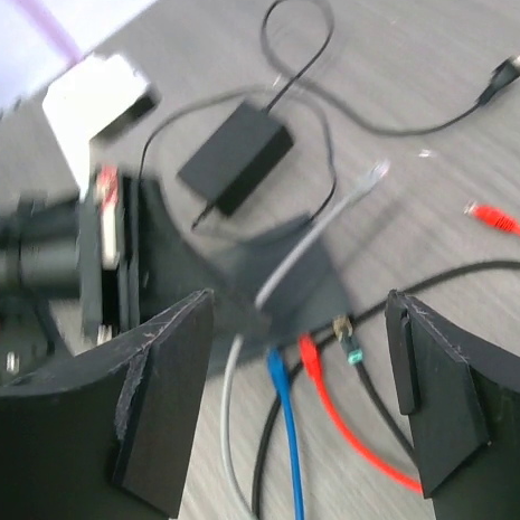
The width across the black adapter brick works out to 6cm.
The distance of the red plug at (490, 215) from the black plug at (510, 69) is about 14cm.
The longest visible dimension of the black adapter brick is 10cm.
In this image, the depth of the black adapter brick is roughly 41cm.
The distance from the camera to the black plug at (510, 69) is 39cm.
